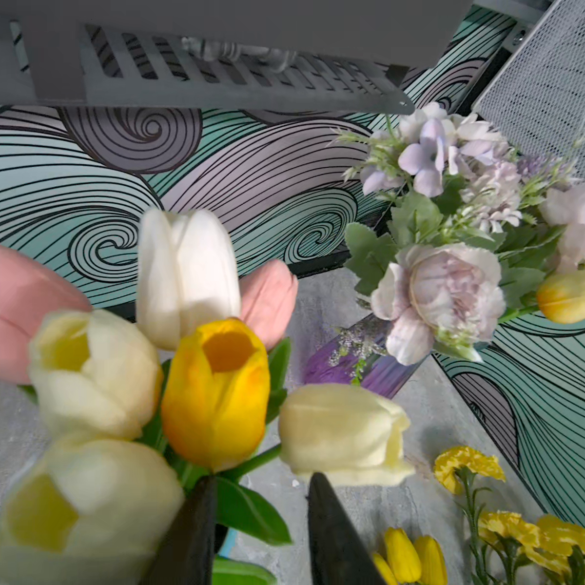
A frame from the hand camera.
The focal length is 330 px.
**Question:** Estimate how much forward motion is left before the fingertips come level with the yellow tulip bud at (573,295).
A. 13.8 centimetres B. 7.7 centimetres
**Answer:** A. 13.8 centimetres

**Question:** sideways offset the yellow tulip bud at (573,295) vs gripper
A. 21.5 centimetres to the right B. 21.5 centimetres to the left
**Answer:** A. 21.5 centimetres to the right

